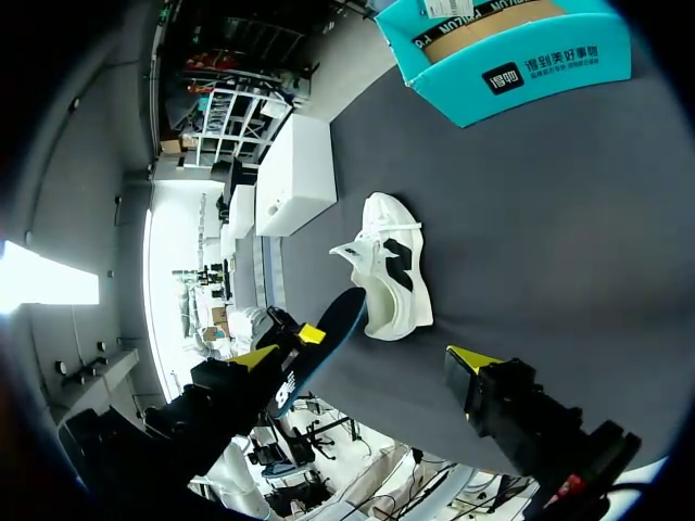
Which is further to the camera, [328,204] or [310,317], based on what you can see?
[310,317]

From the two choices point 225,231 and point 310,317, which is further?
point 225,231

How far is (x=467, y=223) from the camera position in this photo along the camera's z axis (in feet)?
1.136

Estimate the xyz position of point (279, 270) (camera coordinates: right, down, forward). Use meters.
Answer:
(-0.397, 0.017, 1.024)

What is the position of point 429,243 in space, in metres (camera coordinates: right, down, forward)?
(0.121, -0.043, 0.408)

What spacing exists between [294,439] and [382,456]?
0.819 m

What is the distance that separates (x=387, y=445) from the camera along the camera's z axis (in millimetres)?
1596

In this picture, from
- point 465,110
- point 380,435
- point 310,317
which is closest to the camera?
point 465,110

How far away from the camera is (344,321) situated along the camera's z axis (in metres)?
0.353

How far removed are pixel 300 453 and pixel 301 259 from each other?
291.7 cm

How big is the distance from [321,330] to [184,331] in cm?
143.3

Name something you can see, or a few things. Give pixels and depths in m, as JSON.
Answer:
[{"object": "shoe", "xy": [386, 278], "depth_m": 0.366}, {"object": "insole", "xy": [325, 344], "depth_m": 0.329}]

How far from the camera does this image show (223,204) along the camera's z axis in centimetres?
345.4

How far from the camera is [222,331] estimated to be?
12.133 ft

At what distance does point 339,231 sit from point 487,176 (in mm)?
418

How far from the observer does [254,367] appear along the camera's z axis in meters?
0.083

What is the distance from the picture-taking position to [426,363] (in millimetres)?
416

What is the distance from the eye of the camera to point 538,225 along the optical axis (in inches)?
10.01
